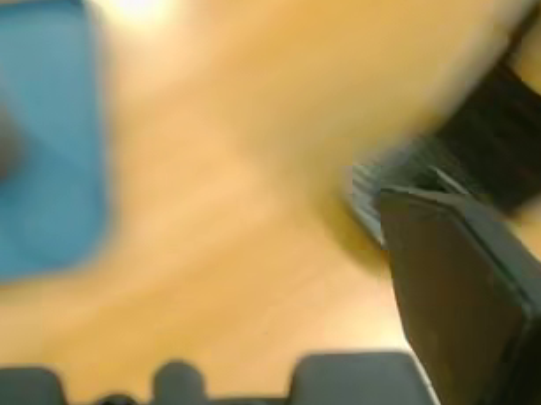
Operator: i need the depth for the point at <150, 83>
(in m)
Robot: 0.394 m
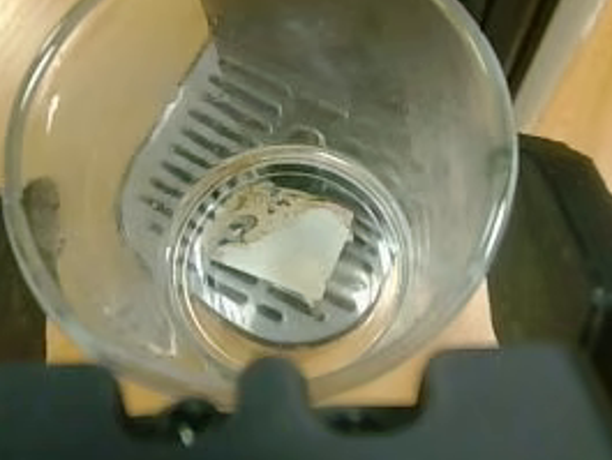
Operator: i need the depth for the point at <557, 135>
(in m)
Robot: 0.219 m
